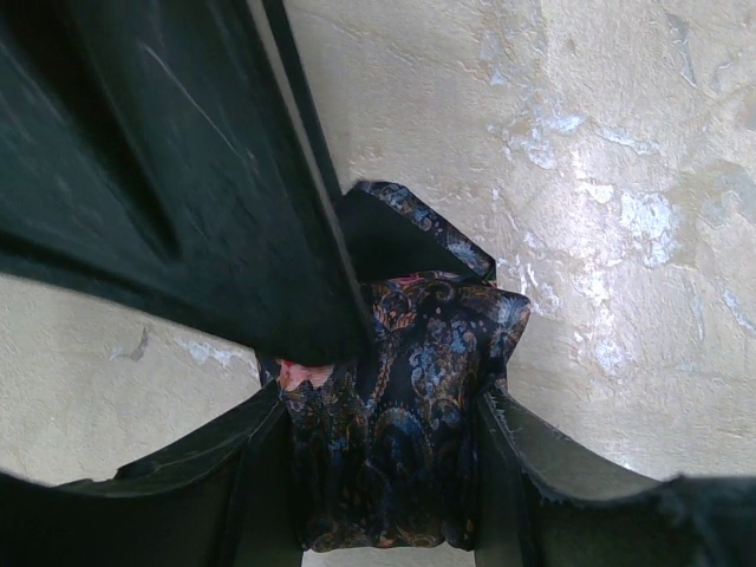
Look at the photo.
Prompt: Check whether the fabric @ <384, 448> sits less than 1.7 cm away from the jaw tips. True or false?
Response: False

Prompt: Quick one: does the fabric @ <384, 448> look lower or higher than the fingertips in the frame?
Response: Lower

